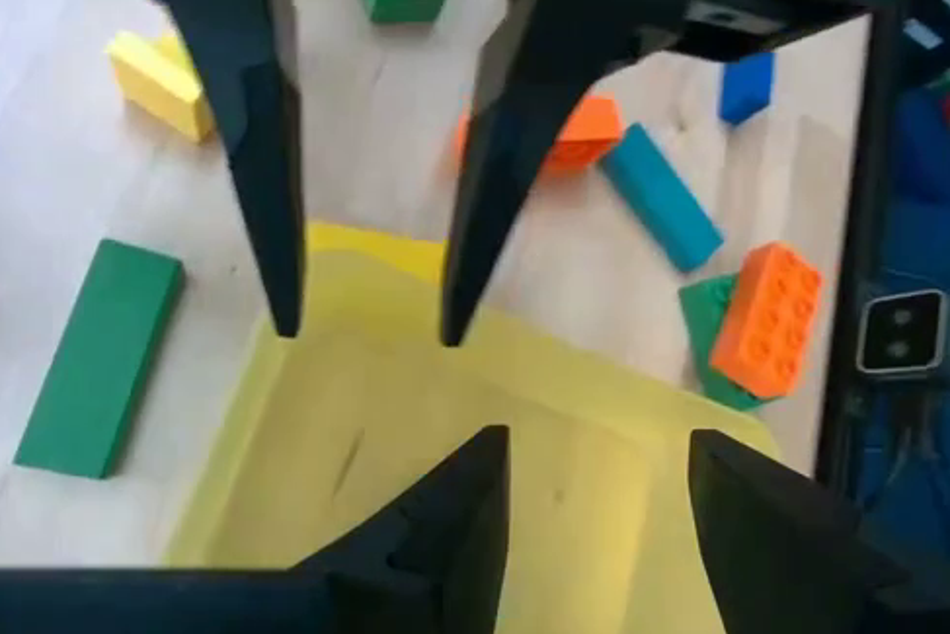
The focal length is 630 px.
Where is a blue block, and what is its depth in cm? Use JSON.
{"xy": [634, 166], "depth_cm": 29.5}
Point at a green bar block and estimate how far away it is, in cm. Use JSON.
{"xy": [133, 283], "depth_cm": 20.4}
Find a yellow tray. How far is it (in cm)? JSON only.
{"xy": [357, 391], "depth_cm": 24.1}
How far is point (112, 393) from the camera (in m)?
0.197
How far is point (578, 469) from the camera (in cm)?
27.3
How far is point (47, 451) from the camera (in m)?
0.188
